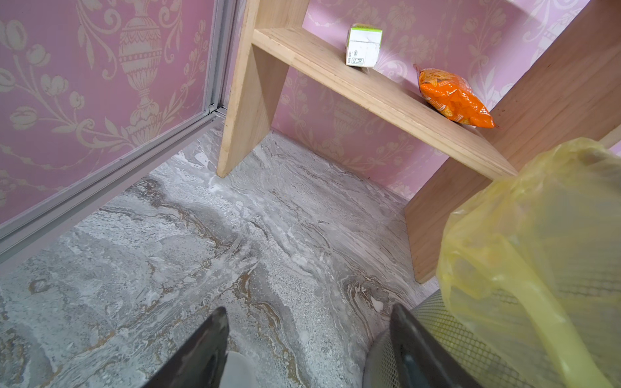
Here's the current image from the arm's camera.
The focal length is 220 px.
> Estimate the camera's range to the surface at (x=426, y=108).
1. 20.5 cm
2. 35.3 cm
2
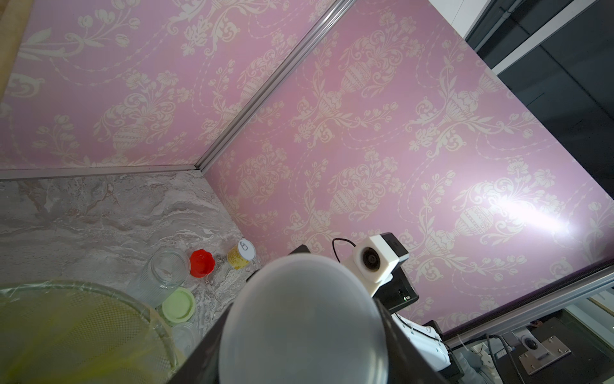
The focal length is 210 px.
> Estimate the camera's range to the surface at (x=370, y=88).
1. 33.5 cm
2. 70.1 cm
2
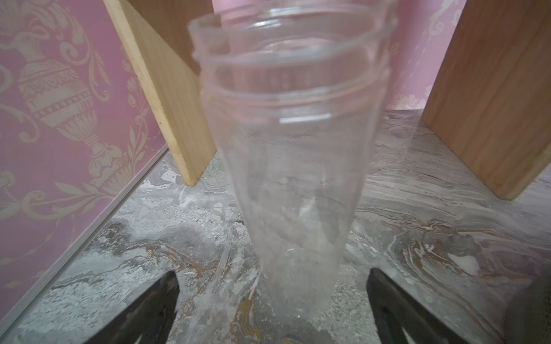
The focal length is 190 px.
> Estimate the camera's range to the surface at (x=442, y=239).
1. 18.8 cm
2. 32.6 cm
1
